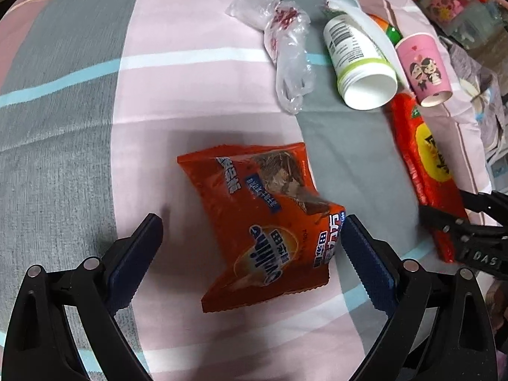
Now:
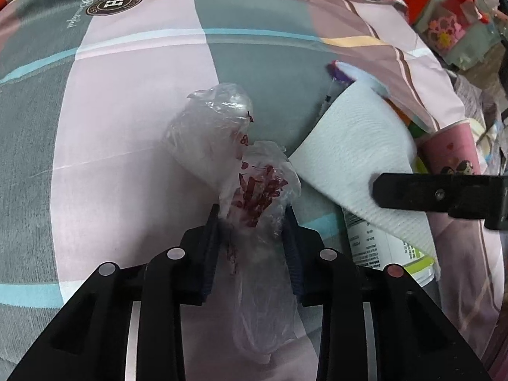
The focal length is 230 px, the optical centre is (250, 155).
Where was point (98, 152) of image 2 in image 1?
[166, 7]
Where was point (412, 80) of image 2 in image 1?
[397, 23]
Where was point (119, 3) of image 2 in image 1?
out of view
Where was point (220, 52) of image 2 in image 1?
out of view
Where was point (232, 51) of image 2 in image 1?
out of view
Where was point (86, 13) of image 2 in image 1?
out of view
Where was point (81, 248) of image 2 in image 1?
[145, 42]
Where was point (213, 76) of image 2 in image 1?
out of view
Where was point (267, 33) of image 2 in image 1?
out of view
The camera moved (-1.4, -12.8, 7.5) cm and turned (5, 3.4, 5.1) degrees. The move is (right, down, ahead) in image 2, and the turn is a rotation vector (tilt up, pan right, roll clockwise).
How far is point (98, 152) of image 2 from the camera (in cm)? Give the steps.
Same point in image 1: (166, 7)
Lens distortion: too large to triangulate
Estimated depth: about 12.6 cm
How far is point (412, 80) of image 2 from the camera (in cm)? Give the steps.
Same point in image 1: (397, 23)
Lens distortion: too large to triangulate
Estimated depth: about 28.1 cm
